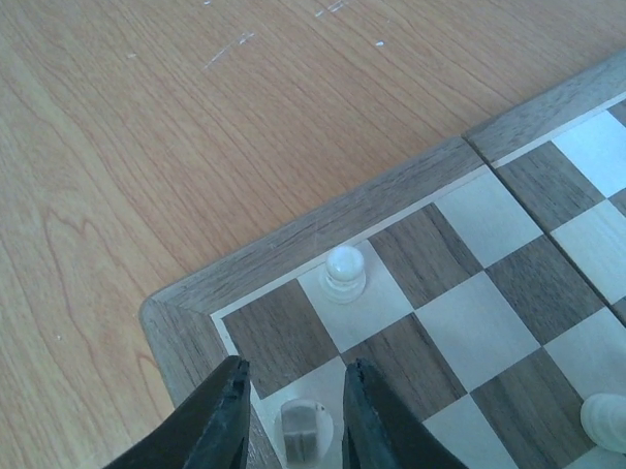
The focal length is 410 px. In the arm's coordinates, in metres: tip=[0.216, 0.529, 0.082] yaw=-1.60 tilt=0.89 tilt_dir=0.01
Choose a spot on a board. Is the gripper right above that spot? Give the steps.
Board: pixel (489, 313)
Where the gripper would land: (308, 384)
Gap right in the image: about 0.062 m
Gap up in the image: about 0.023 m
Image right, in the arm's axes = (cos(yaw), sin(yaw)) = (cos(-1.60), sin(-1.60)) = (-0.029, -1.000)
Image up, in the arm's axes = (-sin(yaw), cos(yaw)) = (1.000, -0.029)
Move = gap right * image right + gap up * image up = 0.062 * (-0.029, -1.000) + 0.023 * (1.000, -0.029) = (0.021, -0.063) m
New position = tip + move = (0.216, 0.529) + (0.021, -0.063) = (0.237, 0.466) m
Length of the move = sqrt(0.021^2 + (-0.063)^2) = 0.066 m
Lined up (within 0.02 m)? 0.066 >= 0.02, so no
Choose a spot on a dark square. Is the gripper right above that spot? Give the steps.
Dark square: pixel (278, 332)
Where the gripper would land: (308, 384)
Gap right in the image: about -0.011 m
Gap up in the image: about 0.018 m
Image right, in the arm's axes = (cos(yaw), sin(yaw)) = (cos(-1.60), sin(-1.60)) = (-0.029, -1.000)
Image up, in the arm's axes = (-sin(yaw), cos(yaw)) = (1.000, -0.029)
Move = gap right * image right + gap up * image up = -0.011 * (-0.029, -1.000) + 0.018 * (1.000, -0.029) = (0.018, 0.010) m
New position = tip + move = (0.216, 0.529) + (0.018, 0.010) = (0.234, 0.539) m
Length of the move = sqrt(0.018^2 + 0.010^2) = 0.021 m
Lined up (within 0.02 m)? 0.021 >= 0.02, so no
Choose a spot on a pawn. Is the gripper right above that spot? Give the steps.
Pawn: pixel (603, 409)
Where the gripper would land: (308, 384)
Gap right in the image: about 0.088 m
Gap up in the image: about -0.007 m
Image right, in the arm's axes = (cos(yaw), sin(yaw)) = (cos(-1.60), sin(-1.60)) = (-0.029, -1.000)
Image up, in the arm's axes = (-sin(yaw), cos(yaw)) = (1.000, -0.029)
Move = gap right * image right + gap up * image up = 0.088 * (-0.029, -1.000) + (-0.007) * (1.000, -0.029) = (-0.010, -0.088) m
New position = tip + move = (0.216, 0.529) + (-0.010, -0.088) = (0.206, 0.441) m
Length of the move = sqrt((-0.010)^2 + (-0.088)^2) = 0.089 m
Lined up (within 0.02 m)? 0.089 >= 0.02, so no
